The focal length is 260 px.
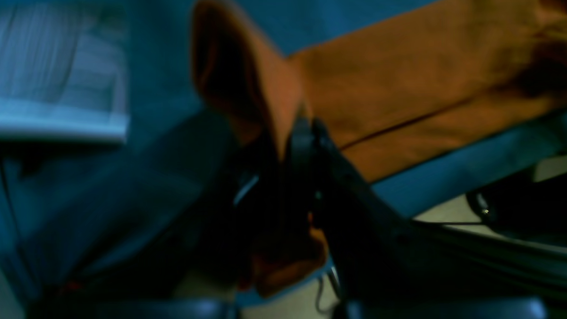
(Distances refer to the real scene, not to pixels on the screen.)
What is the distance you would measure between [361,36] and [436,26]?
0.261 feet

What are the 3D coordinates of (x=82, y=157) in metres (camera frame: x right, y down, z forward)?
(-0.158, -0.002, 0.207)

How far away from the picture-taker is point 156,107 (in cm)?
21.8

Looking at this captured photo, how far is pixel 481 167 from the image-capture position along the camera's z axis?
0.265 m

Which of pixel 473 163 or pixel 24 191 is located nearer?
pixel 24 191

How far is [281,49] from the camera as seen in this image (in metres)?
0.237

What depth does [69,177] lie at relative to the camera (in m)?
0.205

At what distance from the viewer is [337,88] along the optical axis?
0.747ft

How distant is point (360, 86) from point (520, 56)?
186 millimetres

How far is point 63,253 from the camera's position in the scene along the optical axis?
20.1 centimetres

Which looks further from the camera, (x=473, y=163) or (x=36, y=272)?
(x=473, y=163)

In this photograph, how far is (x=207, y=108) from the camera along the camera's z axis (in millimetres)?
224

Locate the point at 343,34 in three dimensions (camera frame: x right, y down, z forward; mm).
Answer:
(59, -121, 247)

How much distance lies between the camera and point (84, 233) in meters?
0.204

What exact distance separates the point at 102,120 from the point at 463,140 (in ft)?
1.103

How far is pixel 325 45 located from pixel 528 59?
224 millimetres

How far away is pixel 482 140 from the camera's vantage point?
267 millimetres

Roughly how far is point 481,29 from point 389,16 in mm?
94

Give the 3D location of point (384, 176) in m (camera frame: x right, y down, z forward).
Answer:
(0.099, 0.017, 0.248)

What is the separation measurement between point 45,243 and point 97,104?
11.3cm
